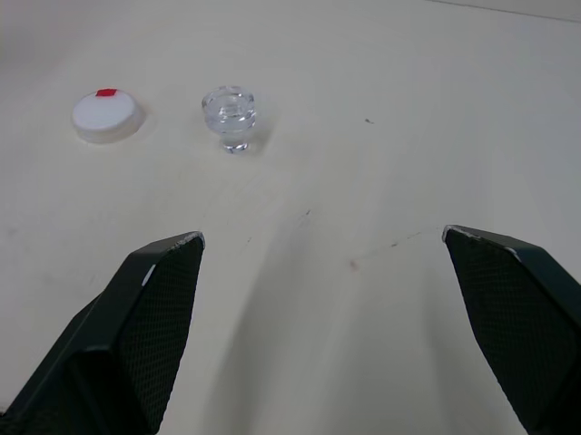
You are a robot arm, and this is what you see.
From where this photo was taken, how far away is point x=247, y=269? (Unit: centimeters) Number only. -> 15.8
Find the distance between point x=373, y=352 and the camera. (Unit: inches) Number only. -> 5.3
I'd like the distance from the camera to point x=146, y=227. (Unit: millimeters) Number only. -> 172
